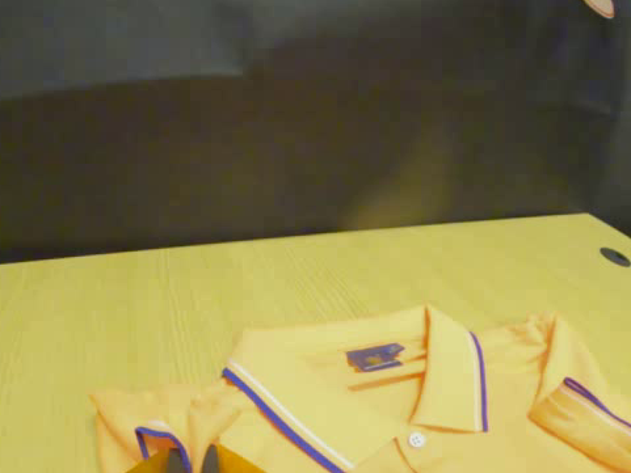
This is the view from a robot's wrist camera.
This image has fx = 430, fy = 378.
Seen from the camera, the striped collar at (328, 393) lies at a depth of 8.8 inches.
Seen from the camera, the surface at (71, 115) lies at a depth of 12.1 inches.
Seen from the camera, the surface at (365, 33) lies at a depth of 14.7 inches.
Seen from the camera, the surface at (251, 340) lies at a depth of 10.2 inches.
